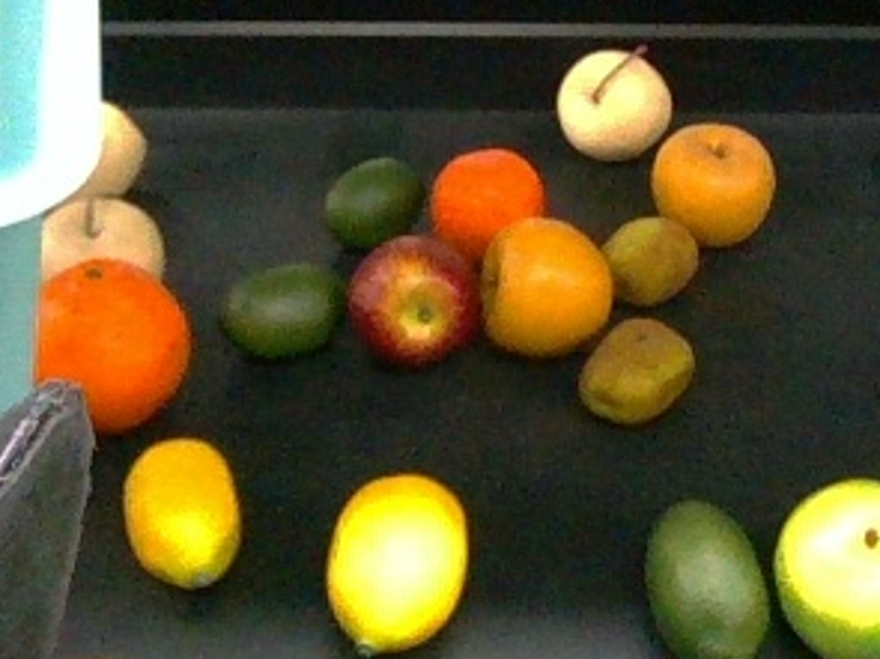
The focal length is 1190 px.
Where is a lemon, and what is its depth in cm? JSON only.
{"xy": [401, 562], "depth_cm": 55.6}
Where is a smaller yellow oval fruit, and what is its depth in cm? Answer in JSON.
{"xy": [186, 511], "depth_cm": 58.5}
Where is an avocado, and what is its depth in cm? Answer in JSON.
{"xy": [708, 585], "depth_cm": 55.1}
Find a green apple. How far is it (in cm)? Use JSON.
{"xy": [866, 579], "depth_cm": 53.8}
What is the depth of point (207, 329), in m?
0.776
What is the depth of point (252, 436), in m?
0.690
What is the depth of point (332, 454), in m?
0.679
